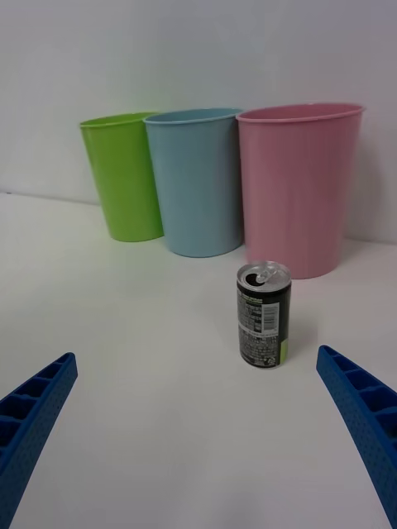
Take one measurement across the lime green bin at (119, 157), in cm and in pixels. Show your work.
Physical size ~ 25.5 cm
Edge pixels: (117, 116), (125, 240)
Apparent size = sqrt((125 - 117)**2 + (240 - 116)**2) = 124 px
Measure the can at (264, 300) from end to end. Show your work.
Physical size ~ 11.1 cm
Edge pixels: (264, 261), (264, 367)
Apparent size = 367 - 261 = 106 px
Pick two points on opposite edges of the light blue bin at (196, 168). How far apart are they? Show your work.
Physical size ~ 26.2 cm
Edge pixels: (191, 110), (195, 256)
Apparent size = sqrt((195 - 191)**2 + (256 - 110)**2) = 146 px
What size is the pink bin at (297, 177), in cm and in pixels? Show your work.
Physical size ~ 26.1 cm
Edge pixels: (300, 105), (310, 277)
Apparent size = sqrt((310 - 300)**2 + (277 - 105)**2) = 172 px
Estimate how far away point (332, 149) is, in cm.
38.1
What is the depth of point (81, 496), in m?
0.25
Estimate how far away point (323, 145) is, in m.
0.38
